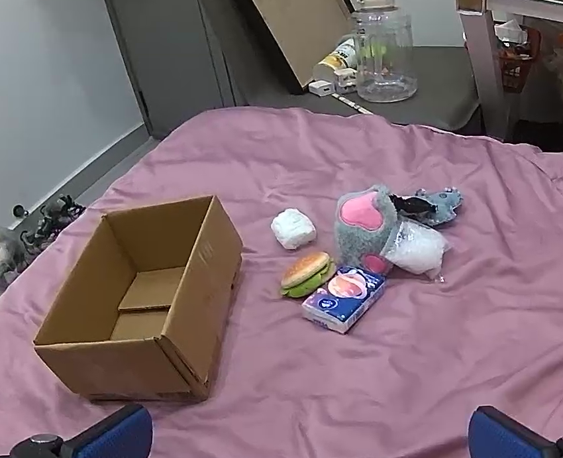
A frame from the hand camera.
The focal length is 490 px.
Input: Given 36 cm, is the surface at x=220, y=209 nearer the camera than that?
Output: No.
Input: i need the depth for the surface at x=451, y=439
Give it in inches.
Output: Estimated at 13.4 in.
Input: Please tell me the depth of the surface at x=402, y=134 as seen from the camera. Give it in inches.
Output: It's 28.0 in away.
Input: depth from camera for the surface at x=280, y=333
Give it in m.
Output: The surface at x=280, y=333 sits about 0.471 m away.
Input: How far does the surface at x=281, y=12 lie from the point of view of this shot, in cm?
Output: Roughly 101.0 cm.
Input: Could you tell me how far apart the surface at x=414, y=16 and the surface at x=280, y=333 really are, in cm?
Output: About 95.6 cm.
